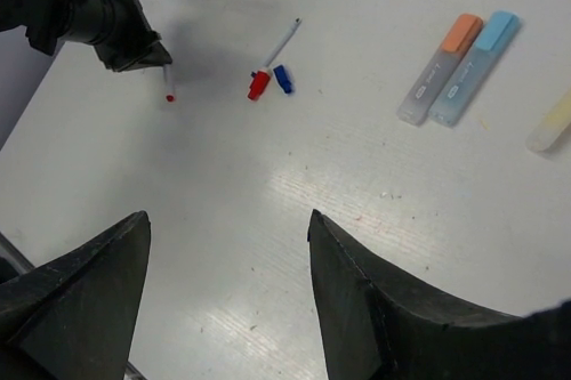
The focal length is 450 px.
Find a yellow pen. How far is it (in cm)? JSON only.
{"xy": [552, 121], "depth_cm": 36.3}
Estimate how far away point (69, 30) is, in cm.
43.0
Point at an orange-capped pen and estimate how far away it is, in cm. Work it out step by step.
Location: (466, 27)
Edges: (406, 121), (474, 16)
Size in the image = sqrt((474 - 406)^2 + (121 - 16)^2) = 125 px
Real size: about 11.6 cm
Depth = focal length * real size / size in the image = 450 * 11.6 / 125 = 41.8 cm
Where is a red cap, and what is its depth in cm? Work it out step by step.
Location: (260, 81)
Edges: (251, 99), (265, 71)
Size in the image = sqrt((265 - 251)^2 + (99 - 71)^2) = 31 px
Real size: about 3.7 cm
Depth = focal length * real size / size in the image = 450 * 3.7 / 31 = 53.7 cm
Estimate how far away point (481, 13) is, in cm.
43.0
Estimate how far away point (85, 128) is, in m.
0.661
